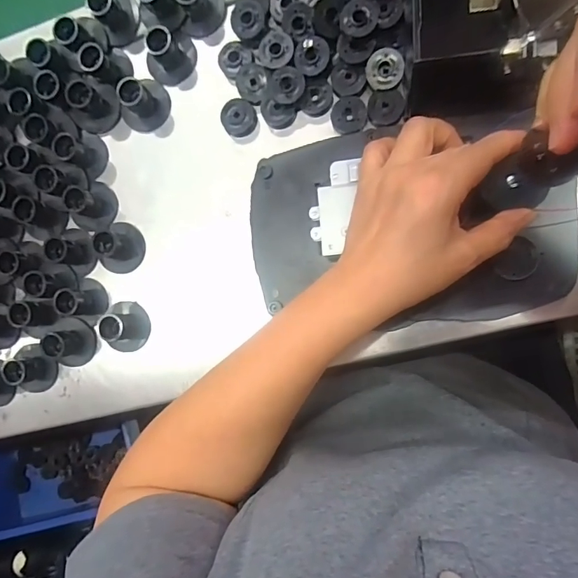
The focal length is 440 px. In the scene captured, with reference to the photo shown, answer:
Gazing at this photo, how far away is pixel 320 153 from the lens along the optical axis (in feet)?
1.118

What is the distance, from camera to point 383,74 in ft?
1.089

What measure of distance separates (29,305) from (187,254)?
41.9cm

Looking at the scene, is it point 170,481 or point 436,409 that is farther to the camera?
point 436,409

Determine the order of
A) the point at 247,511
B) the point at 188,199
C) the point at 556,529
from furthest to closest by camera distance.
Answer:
the point at 188,199
the point at 247,511
the point at 556,529

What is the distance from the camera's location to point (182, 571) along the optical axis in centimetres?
22.3

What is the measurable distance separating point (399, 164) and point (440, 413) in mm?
211

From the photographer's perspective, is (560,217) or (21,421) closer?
(560,217)

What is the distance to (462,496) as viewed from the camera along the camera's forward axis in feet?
0.754

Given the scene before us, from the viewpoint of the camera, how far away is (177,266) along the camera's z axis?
0.773 m

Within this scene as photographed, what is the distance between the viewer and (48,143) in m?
0.368

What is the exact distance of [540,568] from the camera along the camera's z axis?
199mm

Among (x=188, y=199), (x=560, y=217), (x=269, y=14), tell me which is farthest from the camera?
(x=188, y=199)

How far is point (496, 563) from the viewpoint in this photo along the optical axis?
8.12 inches

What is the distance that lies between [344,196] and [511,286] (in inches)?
5.33

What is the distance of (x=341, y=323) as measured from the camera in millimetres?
265

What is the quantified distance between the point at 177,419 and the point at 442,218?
213 mm

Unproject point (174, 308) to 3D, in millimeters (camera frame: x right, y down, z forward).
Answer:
(-200, 37, 772)

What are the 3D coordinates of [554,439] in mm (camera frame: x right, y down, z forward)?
(234, 133, 369)

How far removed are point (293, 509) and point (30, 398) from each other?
27.2cm

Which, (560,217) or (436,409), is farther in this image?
(436,409)

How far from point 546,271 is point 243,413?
0.231 meters

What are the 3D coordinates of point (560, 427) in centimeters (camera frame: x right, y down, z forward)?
(25.4, 13.0, 39.2)
